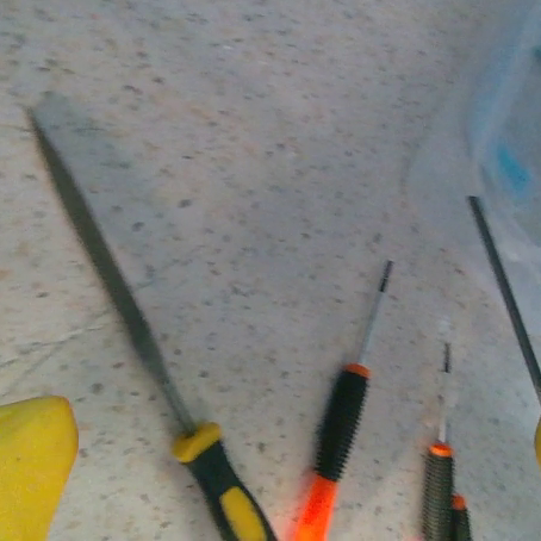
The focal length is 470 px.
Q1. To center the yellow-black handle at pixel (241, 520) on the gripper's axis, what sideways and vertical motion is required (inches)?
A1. left: 0.8 inches / down: 3.0 inches

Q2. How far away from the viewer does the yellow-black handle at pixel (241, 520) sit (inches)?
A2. ~6.1 inches

